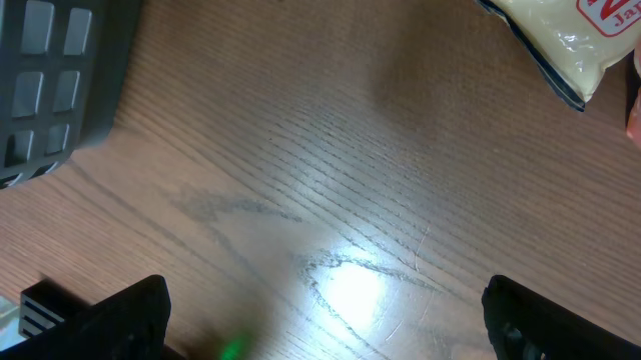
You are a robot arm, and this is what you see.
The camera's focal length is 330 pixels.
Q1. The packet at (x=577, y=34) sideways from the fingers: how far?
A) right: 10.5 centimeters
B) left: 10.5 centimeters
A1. A)

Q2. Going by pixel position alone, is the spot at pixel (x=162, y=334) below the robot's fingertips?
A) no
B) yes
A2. B)

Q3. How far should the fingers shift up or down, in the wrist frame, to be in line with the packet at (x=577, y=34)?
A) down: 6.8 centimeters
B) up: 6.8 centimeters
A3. B)

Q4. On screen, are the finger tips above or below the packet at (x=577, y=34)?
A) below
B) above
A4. A)

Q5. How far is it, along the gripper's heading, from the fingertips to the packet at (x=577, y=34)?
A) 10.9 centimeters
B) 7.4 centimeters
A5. B)

